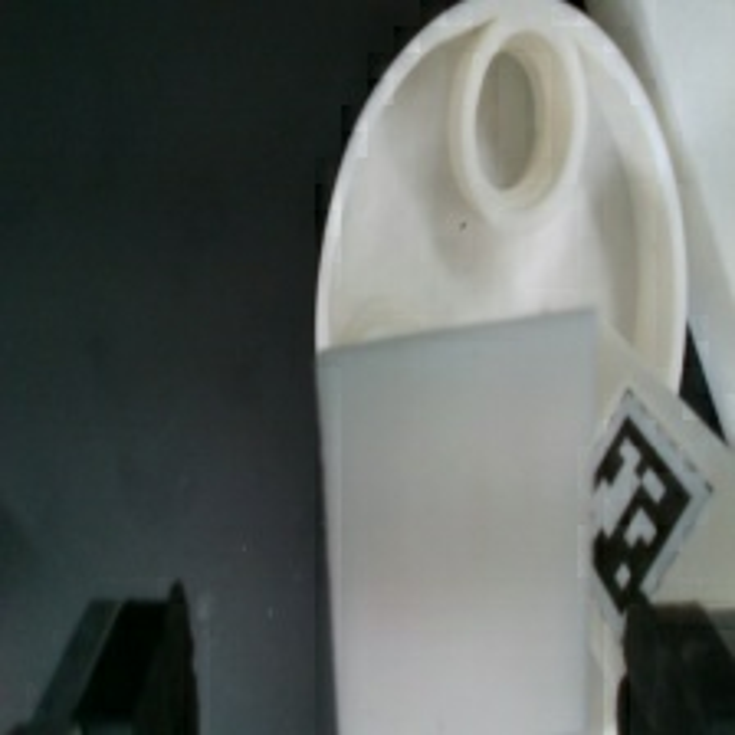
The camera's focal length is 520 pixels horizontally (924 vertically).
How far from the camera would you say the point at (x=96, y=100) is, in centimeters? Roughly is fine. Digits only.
16
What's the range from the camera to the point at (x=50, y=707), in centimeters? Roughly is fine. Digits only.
7
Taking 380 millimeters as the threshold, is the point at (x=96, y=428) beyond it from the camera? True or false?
False
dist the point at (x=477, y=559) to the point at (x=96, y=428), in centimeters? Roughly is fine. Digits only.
15
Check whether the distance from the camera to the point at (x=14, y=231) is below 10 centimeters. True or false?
False
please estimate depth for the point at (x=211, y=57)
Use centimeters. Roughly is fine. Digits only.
16
